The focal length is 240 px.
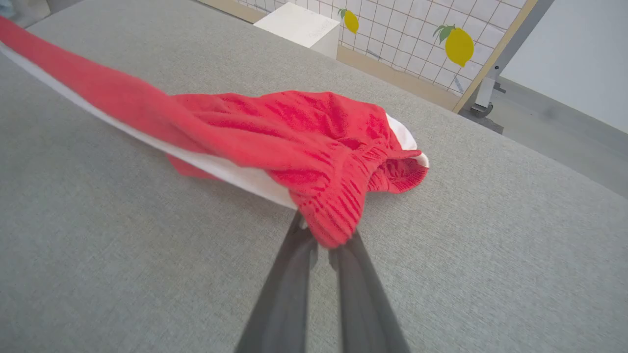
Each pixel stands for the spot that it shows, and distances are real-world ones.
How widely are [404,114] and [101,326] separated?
35.9 centimetres

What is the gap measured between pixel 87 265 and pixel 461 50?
0.865 m

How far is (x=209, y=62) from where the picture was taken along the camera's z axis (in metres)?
0.327

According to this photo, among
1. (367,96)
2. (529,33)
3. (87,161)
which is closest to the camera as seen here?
(87,161)

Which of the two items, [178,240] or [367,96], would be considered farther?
[367,96]

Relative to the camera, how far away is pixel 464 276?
0.200 meters

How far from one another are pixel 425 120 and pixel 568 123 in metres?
0.874

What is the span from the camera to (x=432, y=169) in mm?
257

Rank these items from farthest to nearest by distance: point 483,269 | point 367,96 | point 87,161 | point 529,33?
1. point 529,33
2. point 367,96
3. point 87,161
4. point 483,269

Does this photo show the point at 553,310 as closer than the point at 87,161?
Yes

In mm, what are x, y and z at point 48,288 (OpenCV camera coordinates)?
(-223, 95, 190)

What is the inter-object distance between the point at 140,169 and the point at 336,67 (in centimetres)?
27.9

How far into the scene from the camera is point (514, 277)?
203mm

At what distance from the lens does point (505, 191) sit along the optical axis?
0.822 feet

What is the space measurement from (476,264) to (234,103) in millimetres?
269

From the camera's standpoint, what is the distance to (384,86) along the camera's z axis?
1.110 ft

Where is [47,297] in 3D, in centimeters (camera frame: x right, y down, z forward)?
(-22.1, 10.2, 18.7)

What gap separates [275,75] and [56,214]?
0.277 meters

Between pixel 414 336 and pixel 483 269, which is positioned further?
pixel 483 269

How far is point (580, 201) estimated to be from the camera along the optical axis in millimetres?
254

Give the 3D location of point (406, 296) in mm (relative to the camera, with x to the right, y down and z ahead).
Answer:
(73, 96, 190)

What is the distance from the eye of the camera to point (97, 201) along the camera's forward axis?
0.223 metres

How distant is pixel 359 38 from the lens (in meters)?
0.806
